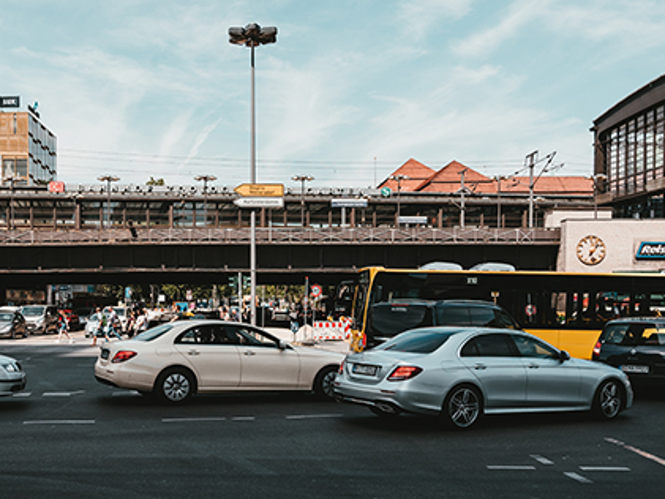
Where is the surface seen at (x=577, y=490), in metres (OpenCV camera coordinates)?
(2.25, 2.23, 7.08)

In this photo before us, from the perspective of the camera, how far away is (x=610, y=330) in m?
15.3

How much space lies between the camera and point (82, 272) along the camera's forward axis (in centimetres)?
4763

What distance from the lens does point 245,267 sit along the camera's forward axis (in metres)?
47.9

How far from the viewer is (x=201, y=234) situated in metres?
46.9

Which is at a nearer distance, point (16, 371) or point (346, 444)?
point (346, 444)

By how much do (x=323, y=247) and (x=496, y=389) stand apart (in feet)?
123

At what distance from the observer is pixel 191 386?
12.4 m

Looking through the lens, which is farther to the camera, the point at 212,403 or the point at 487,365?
the point at 212,403

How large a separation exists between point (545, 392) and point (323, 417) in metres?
3.22

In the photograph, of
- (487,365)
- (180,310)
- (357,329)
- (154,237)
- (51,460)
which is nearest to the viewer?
(51,460)

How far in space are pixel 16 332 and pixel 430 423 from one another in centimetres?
3247

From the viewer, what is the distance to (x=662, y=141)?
196 ft

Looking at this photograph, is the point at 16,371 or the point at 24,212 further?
the point at 24,212

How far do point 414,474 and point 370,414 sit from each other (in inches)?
163

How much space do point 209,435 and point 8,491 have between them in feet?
11.1

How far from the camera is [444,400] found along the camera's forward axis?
10.1 metres

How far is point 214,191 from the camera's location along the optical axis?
6680 centimetres

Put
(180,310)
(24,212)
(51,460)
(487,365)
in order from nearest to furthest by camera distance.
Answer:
(51,460)
(487,365)
(180,310)
(24,212)

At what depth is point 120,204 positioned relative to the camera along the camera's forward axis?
70.2 m

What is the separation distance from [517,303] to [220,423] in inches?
489

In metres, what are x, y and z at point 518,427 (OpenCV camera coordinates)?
(2.59, 2.49, 10.69)

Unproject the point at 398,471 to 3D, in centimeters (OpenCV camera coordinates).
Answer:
(67, 226, 767)
